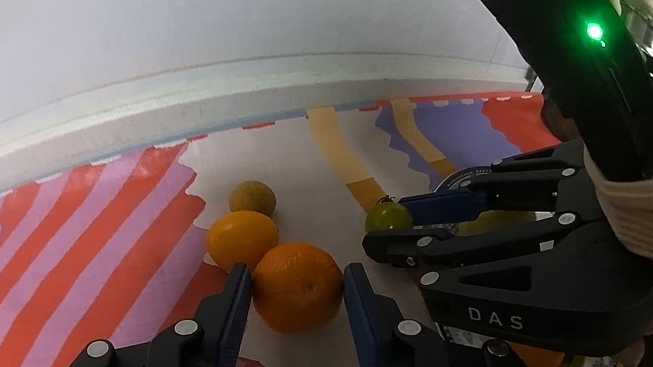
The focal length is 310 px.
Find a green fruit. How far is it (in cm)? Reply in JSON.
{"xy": [387, 215], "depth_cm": 16.7}
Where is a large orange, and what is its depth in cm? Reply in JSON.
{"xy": [296, 278], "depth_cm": 11.7}
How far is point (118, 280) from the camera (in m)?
0.145
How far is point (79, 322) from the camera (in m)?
0.124
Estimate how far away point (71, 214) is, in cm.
16.8
